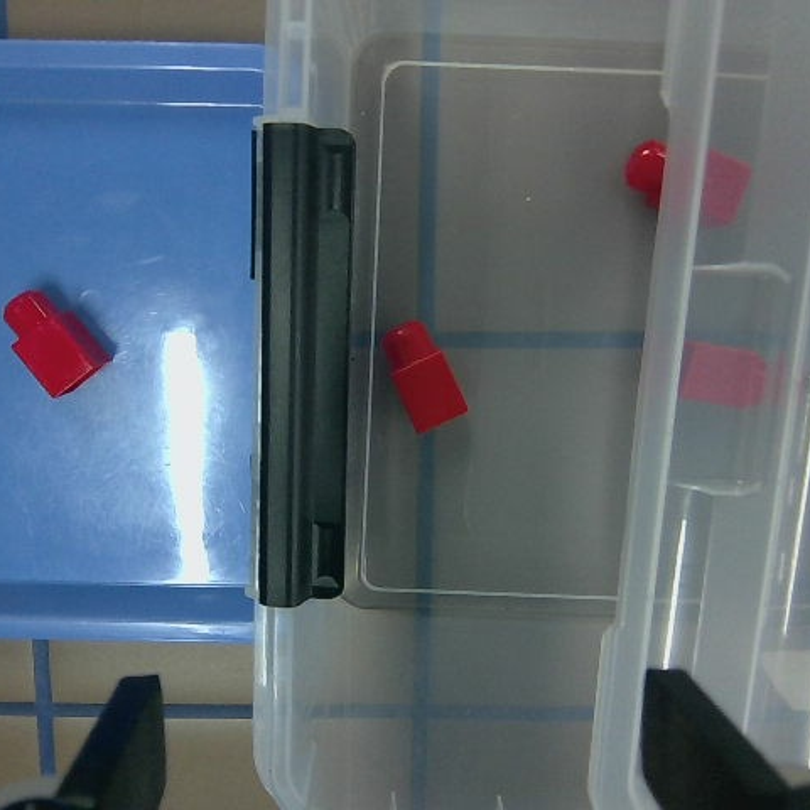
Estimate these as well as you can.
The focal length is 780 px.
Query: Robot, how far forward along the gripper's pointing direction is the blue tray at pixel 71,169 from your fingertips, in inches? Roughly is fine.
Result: 12 in
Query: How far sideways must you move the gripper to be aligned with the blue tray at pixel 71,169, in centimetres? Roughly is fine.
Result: 16 cm left
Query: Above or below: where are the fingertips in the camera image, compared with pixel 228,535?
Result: below
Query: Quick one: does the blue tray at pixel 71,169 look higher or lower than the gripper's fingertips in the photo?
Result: higher
